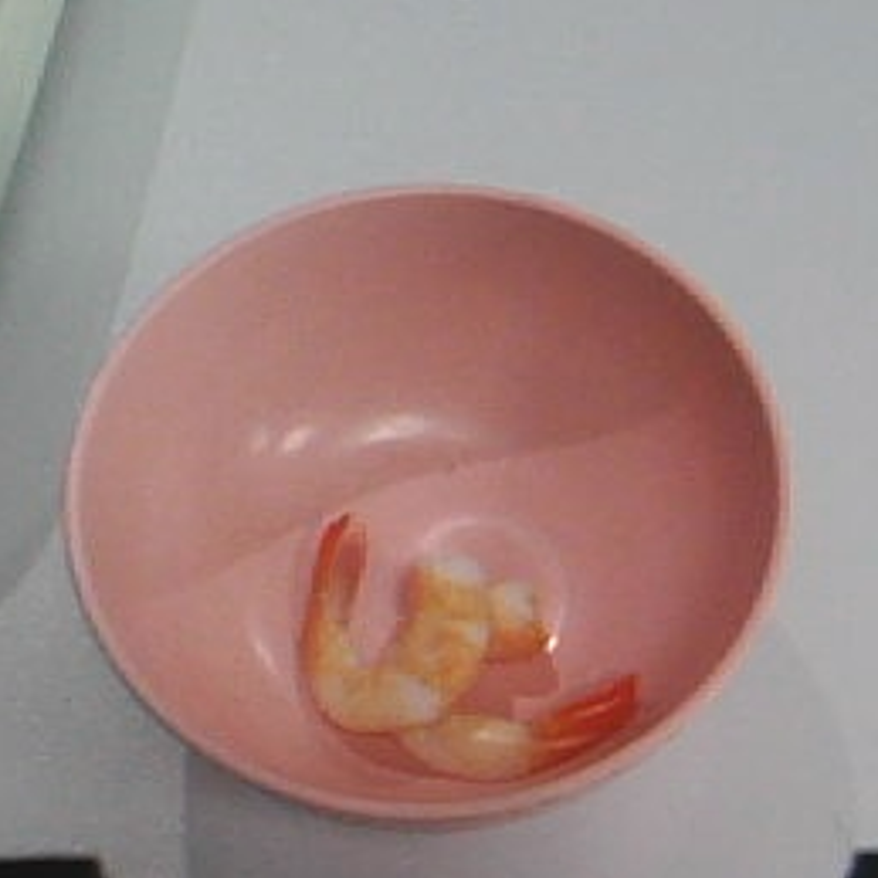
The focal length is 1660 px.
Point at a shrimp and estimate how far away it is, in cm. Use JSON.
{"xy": [469, 744], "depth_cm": 32.5}
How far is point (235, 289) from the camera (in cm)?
33.5
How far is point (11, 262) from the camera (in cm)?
40.5
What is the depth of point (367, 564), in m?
0.356
